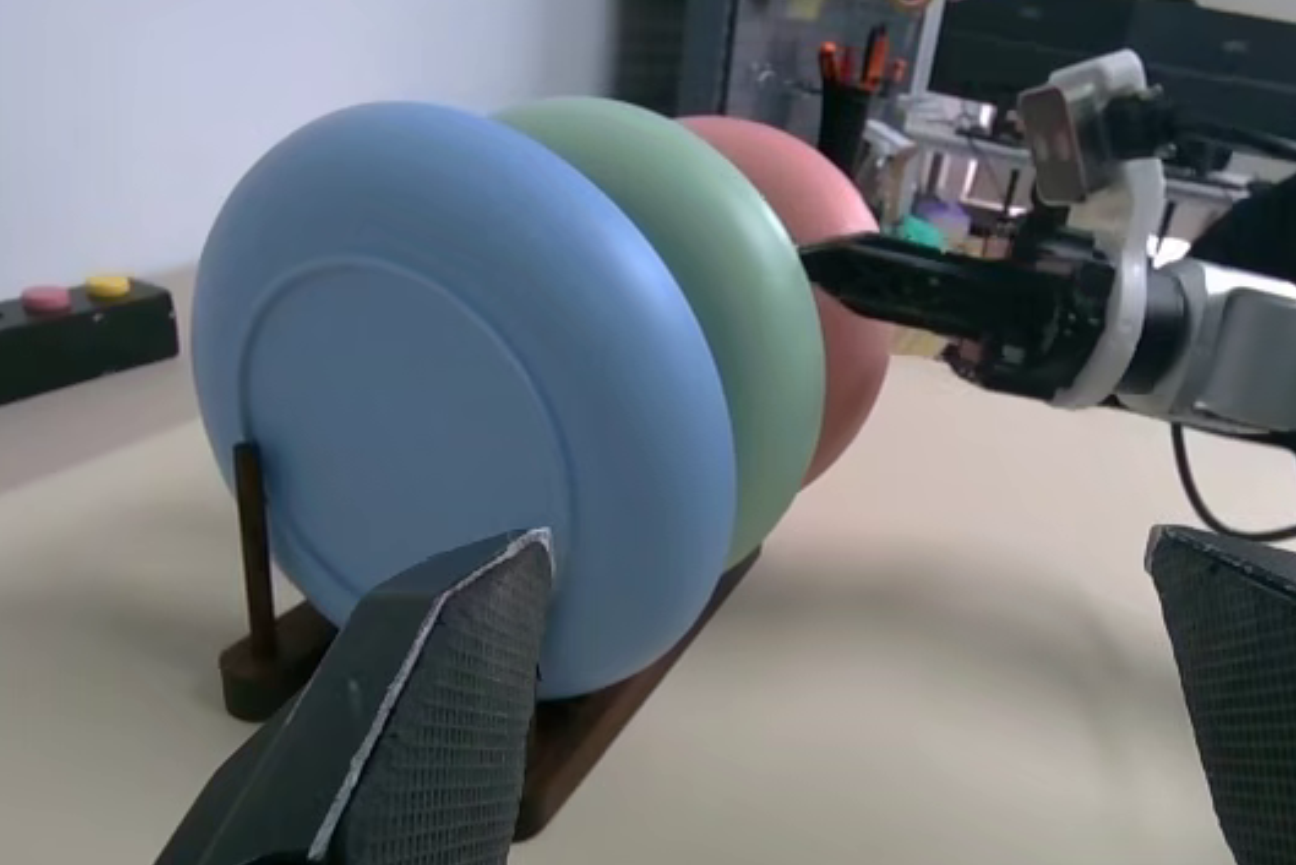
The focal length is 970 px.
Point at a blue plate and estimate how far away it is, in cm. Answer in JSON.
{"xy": [454, 351], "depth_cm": 23.9}
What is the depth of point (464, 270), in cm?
23.1
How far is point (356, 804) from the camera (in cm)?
6.0
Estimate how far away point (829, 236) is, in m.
0.375
